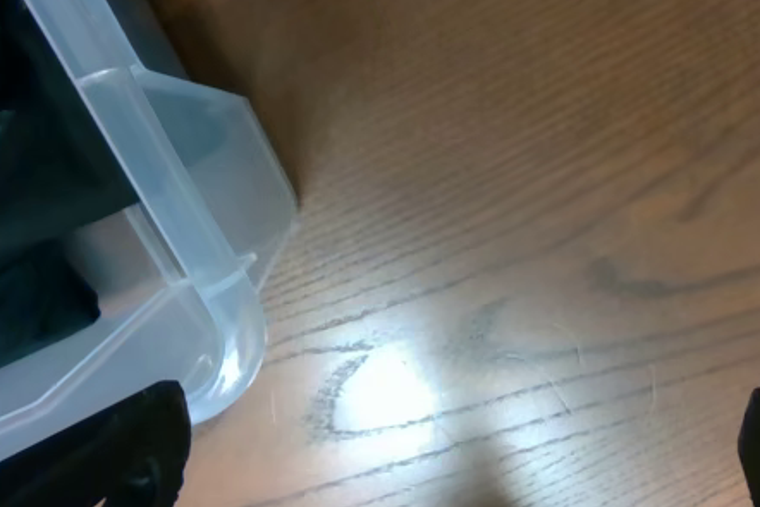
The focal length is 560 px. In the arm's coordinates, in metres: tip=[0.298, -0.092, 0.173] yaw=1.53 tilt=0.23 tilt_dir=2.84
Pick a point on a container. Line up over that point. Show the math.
Container: pixel (147, 337)
Going straight down, the gripper lands at: (443, 221)
Gap right in the picture ≈ -0.151 m
Gap up in the picture ≈ -0.060 m
Picture right, in the arm's axes = (cos(yaw), sin(yaw)) = (cos(1.53), sin(1.53)) = (0.041, 0.999)
Picture up, in the arm's axes = (-sin(yaw), cos(yaw)) = (-0.999, 0.041)
Move = gap right × picture right + gap up × picture up = -0.151 × (0.041, 0.999) + (-0.060) × (-0.999, 0.041) = (0.054, -0.153) m
New position = tip + move = (0.298, -0.092) + (0.054, -0.153) = (0.352, -0.245) m
Length of the move = √(0.054² + (-0.153)²) = 0.162 m
Lined up to begin with (within 0.02 m)? 0.162 ≥ 0.02, so no
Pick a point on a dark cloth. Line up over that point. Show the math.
Dark cloth: pixel (19, 171)
Going straight down, the gripper lands at: (443, 221)
Gap right in the picture ≈ -0.151 m
Gap up in the picture ≈ 0.032 m
Picture right, in the arm's axes = (cos(yaw), sin(yaw)) = (cos(1.53), sin(1.53)) = (0.041, 0.999)
Picture up, in the arm's axes = (-sin(yaw), cos(yaw)) = (-0.999, 0.041)
Move = gap right × picture right + gap up × picture up = -0.151 × (0.041, 0.999) + 0.032 × (-0.999, 0.041) = (-0.038, -0.150) m
New position = tip + move = (0.298, -0.092) + (-0.038, -0.150) = (0.260, -0.242) m
Length of the move = √((-0.038)² + (-0.150)²) = 0.155 m
Lined up to begin with (within 0.02 m)? 0.155 ≥ 0.02, so no
